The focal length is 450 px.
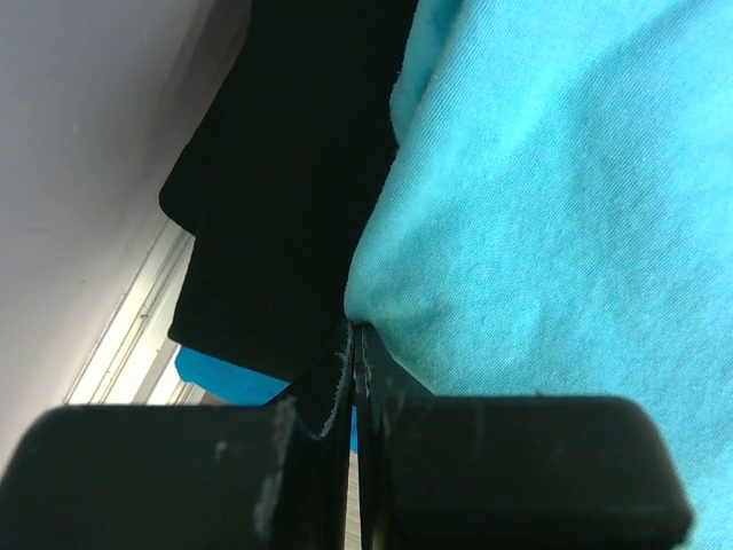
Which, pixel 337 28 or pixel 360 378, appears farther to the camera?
pixel 337 28

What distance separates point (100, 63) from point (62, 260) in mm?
74

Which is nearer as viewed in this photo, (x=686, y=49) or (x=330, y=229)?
(x=686, y=49)

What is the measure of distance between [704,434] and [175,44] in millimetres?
187

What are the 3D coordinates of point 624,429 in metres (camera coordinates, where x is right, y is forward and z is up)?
(0.019, 0.033, -0.011)

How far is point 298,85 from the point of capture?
13.6 centimetres

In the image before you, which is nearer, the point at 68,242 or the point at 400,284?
the point at 400,284

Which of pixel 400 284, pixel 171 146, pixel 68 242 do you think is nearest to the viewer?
pixel 400 284

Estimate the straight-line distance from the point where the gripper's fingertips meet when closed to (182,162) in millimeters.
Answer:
84

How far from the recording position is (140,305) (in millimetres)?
266

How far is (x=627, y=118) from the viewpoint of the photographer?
105 mm

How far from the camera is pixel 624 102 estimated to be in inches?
4.10

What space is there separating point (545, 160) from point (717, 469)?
9.1cm

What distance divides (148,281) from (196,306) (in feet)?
0.443

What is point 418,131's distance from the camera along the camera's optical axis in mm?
107

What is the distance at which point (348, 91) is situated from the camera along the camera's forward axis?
0.135m

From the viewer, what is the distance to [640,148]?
10.6cm

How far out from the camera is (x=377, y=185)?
5.49 inches

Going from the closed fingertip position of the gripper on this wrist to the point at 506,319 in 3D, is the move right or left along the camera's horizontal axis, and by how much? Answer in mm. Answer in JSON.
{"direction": "right", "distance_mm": 41}

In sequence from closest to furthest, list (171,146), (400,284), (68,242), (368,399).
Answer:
(368,399) < (400,284) < (68,242) < (171,146)

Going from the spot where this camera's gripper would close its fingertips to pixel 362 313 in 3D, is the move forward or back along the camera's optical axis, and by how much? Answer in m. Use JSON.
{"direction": "back", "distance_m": 0.019}

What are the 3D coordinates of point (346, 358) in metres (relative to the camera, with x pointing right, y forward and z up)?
(-0.005, 0.111, -0.020)

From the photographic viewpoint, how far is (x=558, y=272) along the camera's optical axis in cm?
11.9

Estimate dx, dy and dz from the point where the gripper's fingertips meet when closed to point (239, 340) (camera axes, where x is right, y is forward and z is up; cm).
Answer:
(-4.0, 0.4, -0.3)

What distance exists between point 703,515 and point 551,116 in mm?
111

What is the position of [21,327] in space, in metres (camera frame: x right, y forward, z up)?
(-0.114, 0.147, -0.016)
